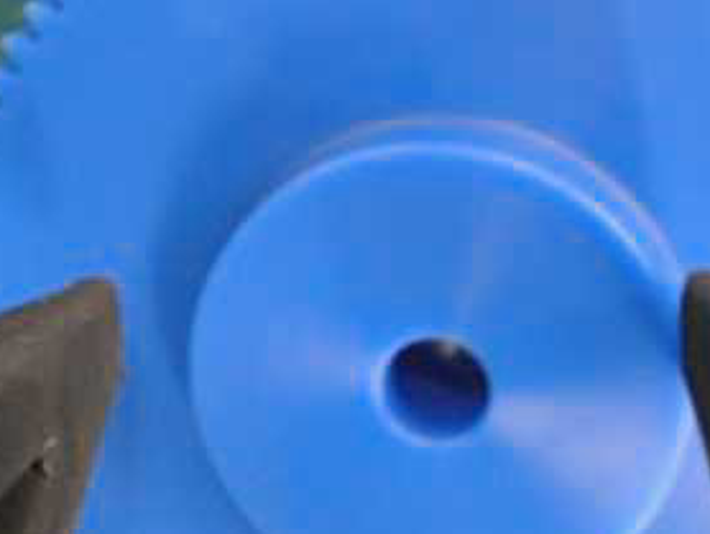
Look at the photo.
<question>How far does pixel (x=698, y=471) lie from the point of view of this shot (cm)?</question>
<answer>15.5</answer>
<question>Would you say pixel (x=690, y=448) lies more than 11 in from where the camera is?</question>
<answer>No</answer>
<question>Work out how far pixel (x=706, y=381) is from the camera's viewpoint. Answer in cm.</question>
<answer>15.1</answer>
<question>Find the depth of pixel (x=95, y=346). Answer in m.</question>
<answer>0.155</answer>
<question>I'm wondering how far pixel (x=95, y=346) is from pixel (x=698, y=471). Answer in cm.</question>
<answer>5.9</answer>
